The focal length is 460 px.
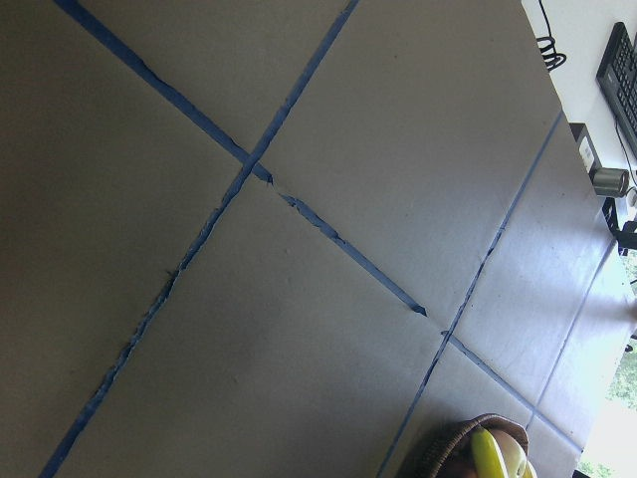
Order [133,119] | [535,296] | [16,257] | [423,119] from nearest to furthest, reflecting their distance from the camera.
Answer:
[16,257] → [133,119] → [423,119] → [535,296]

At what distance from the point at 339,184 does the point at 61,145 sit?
243mm

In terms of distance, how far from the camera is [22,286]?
29.5 cm

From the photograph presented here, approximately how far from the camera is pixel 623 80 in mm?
1057

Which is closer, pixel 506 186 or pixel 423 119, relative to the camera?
pixel 423 119

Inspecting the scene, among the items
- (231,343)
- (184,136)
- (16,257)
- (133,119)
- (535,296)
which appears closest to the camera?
(16,257)

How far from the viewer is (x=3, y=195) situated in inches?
10.98

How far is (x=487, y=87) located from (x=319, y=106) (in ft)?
0.890

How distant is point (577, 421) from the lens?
1064mm

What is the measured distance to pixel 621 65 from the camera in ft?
3.386

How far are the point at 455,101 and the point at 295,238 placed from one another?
26.7cm

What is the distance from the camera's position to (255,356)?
42.7cm

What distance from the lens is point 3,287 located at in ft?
0.945

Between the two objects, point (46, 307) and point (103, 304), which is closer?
point (46, 307)

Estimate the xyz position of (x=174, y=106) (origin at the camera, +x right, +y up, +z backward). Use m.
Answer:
(-0.104, 0.098, -0.334)

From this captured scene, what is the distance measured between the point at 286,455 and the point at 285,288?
0.183 meters

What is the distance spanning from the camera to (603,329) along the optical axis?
1054 millimetres

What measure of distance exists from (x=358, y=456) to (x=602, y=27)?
37.68 inches

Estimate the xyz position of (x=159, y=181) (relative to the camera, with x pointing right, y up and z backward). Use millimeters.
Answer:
(-116, 44, -338)

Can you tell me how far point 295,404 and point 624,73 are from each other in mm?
1080

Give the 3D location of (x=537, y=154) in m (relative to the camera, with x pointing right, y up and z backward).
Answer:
(0.328, 0.130, -0.693)

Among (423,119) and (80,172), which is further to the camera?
(423,119)

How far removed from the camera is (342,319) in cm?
49.1
